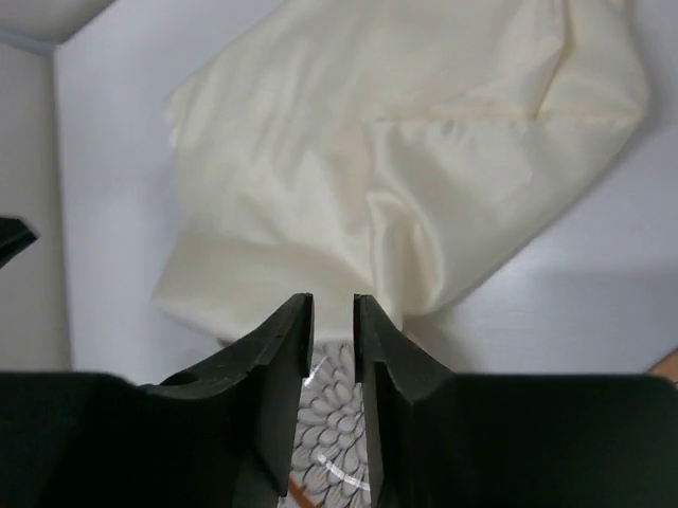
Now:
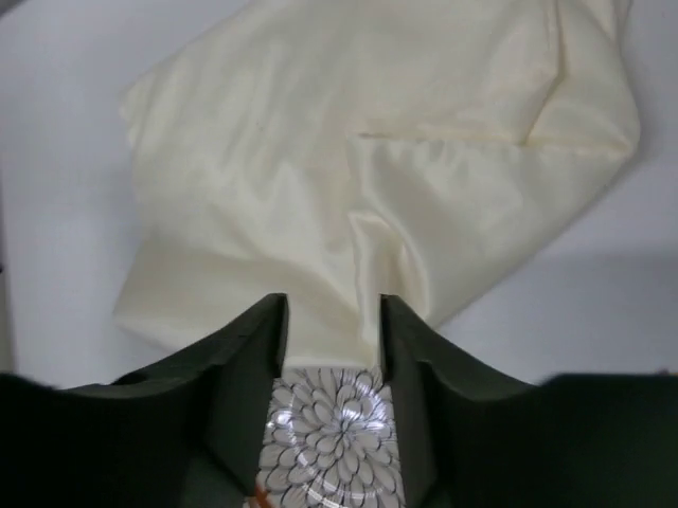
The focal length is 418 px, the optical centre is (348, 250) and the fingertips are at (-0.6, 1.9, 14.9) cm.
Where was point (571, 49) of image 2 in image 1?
[578, 21]
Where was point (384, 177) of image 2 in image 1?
[399, 157]
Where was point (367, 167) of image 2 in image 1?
[382, 150]
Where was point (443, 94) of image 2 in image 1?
[454, 76]
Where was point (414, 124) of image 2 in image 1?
[428, 106]
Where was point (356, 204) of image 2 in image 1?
[373, 186]
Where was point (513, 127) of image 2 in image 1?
[522, 102]
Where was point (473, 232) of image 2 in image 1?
[484, 205]
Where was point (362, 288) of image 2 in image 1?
[378, 265]
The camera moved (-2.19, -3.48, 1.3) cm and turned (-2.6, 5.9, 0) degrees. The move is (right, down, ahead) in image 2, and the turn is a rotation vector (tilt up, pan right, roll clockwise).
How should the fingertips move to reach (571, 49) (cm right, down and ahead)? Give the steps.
In image 1: (578, 21)
Lens distortion: small
Without the rotation = (578, 21) rotated by (2.6, -5.9, 0) degrees = (530, 8)
Parallax in x = 530 − 571 = -41 px
Pixels from centre = 530 − 348 = 182 px
Depth = (focal length × move right − pixels from centre × move ahead) ÷ parallax = (418 × (-2.19) − 182 × 1.3) ÷ (-41) = (-915.42 − 236.6) ÷ (-41) = -1152.02 ÷ (-41) = 28.1 cm
Right of the camera ≈ 15.3 cm
Down from the camera ≈ -13.8 cm
Offset = (right, down, depth) − fingertips = (15.3, -13.8, 28.1) − (-0.6, 1.9, 14.9) = (15.9, -15.7, 13.2) cm
Between the fingers? no
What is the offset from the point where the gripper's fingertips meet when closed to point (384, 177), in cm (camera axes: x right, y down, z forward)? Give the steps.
In image 1: (399, 157)
Lens distortion: small
Without the rotation = (399, 157) rotated by (2.6, -5.9, 0) degrees = (356, 138)
Parallax in y = 138 − 177 = -39 px
Pixels from centre = 138 − 250 = -112 px
Depth = (focal length × move down − pixels from centre × move ahead) ÷ parallax = (418 × (-3.48) − (-112) × 1.3) ÷ (-39) = (-1454.64 − (-145.6)) ÷ (-39) = -1309.04 ÷ (-39) = 33.6 cm
Right of the camera = (x − centre x) × depth ÷ focal length = (384 − 348) × 33.6 ÷ 418 = 2.9 cm
Down from the camera = (y − centre y) × depth ÷ focal length = (177 − 250) × 33.6 ÷ 418 = -5.9 cm
Offset = (right, down, depth) − fingertips = (2.9, -5.9, 33.6) − (-0.6, 1.9, 14.9) = (3.5, -7.8, 18.7) cm
Between the fingers? no
